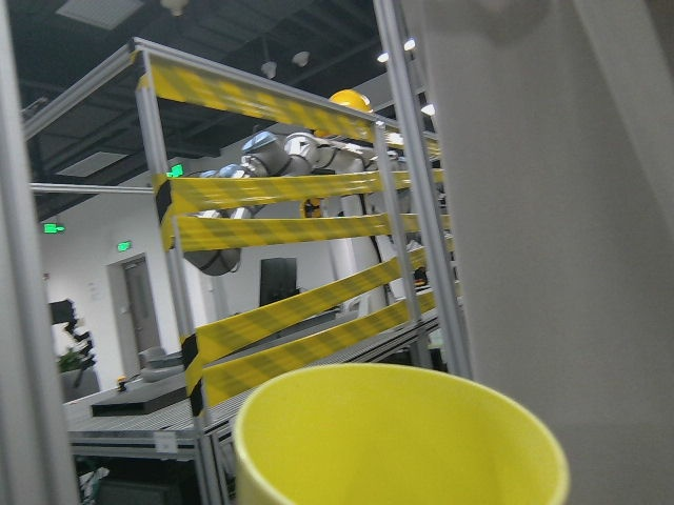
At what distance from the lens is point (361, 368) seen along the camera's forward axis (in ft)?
0.571

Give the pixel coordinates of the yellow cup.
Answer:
(400, 437)
